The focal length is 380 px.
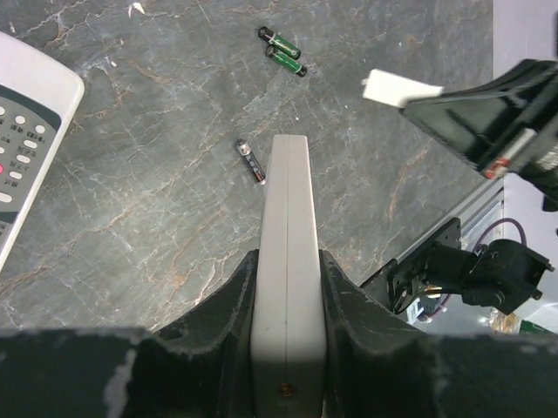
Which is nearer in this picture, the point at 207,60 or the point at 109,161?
the point at 109,161

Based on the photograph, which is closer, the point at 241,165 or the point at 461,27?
the point at 241,165

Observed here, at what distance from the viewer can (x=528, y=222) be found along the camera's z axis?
0.728 meters

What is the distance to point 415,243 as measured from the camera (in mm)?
541

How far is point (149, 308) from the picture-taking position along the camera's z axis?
0.292 metres

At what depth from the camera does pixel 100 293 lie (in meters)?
0.267

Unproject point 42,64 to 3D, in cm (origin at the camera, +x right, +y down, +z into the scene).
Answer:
(-13.0, -8.0, 21.2)

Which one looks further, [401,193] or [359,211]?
[401,193]

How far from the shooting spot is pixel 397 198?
0.490 meters

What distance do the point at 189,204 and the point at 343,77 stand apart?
0.212 meters

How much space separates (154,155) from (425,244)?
0.420 meters

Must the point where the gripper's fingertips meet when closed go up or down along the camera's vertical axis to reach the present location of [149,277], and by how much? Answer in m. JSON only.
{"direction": "down", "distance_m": 0.033}

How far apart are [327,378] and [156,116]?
232 millimetres

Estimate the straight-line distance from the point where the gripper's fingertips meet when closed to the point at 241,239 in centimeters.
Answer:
19.3

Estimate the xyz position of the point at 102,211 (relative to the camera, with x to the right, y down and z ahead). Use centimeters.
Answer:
(-11.9, 0.2, 25.9)

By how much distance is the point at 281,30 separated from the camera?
1.084ft

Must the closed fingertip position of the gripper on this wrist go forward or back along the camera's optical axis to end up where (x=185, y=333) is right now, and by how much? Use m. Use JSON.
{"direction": "back", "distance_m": 0.077}

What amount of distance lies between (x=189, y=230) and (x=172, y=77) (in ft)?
0.379

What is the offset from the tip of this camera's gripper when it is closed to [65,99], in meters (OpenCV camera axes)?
(-0.127, -0.082, 0.073)

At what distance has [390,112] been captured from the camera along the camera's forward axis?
451 mm

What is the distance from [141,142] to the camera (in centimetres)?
26.9

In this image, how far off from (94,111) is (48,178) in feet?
0.167

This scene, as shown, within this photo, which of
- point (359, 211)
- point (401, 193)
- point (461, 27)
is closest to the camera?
point (359, 211)

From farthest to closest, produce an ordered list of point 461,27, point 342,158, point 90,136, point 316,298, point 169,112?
1. point 461,27
2. point 342,158
3. point 169,112
4. point 90,136
5. point 316,298

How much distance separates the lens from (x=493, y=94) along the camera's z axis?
30.1cm

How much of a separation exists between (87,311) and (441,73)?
0.511m

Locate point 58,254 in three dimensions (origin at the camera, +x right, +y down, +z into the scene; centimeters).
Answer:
(-14.1, 2.9, 24.7)
